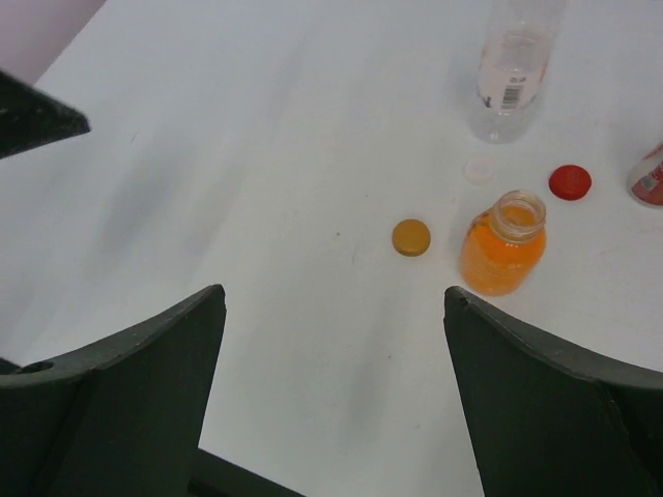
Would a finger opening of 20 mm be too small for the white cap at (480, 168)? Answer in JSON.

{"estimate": true}

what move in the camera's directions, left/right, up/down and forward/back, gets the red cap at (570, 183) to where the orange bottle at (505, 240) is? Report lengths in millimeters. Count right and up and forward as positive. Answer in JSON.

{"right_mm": -115, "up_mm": -63, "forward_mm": -108}

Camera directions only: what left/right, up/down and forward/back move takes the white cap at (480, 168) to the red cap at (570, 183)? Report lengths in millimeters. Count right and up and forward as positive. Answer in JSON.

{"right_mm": 85, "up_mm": -23, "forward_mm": -32}

